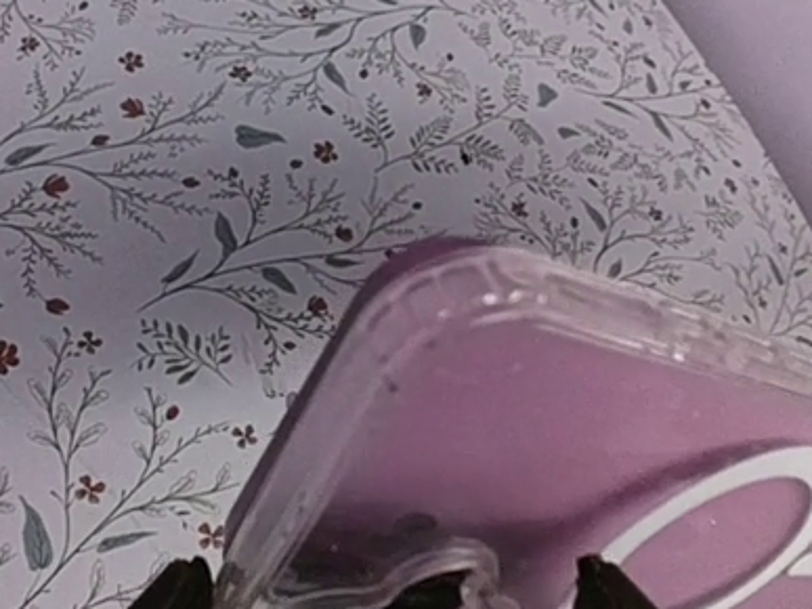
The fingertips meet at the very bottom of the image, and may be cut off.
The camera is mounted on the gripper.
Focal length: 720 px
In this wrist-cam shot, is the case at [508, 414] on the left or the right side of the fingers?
Hmm, right.

